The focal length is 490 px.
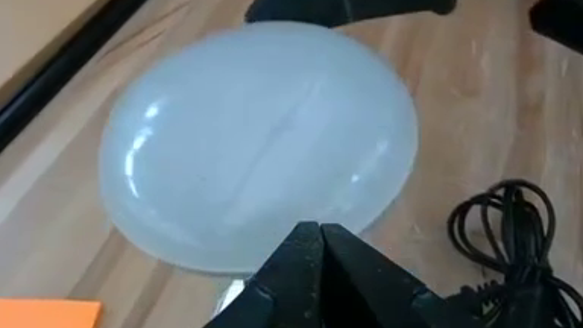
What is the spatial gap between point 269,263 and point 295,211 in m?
0.05

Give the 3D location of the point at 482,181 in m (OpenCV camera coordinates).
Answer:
(0.123, 0.011, 0.327)

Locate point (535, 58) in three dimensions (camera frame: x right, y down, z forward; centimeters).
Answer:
(19.3, -8.4, 40.3)

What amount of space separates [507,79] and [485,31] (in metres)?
0.07

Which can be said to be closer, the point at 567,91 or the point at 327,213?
the point at 327,213

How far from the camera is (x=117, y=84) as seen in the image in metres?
0.43

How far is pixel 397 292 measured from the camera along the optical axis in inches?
2.83

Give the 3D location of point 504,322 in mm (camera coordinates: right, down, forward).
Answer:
(106, 80, 253)

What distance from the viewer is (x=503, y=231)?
0.970 ft

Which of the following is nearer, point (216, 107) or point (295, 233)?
point (295, 233)

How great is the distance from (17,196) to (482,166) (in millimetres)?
330

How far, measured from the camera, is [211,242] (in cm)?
12.7

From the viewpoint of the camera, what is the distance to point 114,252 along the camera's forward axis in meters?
0.31

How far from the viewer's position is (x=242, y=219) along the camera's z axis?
0.13 metres

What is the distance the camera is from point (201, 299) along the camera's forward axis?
286mm

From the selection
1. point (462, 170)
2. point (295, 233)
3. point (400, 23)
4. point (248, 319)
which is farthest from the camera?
point (400, 23)

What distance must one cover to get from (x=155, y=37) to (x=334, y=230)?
0.43 meters

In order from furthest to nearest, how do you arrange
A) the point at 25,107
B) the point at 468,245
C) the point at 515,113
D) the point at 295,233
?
the point at 25,107
the point at 515,113
the point at 468,245
the point at 295,233

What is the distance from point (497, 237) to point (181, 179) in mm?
226

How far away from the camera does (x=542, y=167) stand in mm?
331

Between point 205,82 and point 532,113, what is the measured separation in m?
0.29

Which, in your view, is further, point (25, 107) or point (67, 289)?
point (25, 107)

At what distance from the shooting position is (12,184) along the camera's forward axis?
1.177 feet
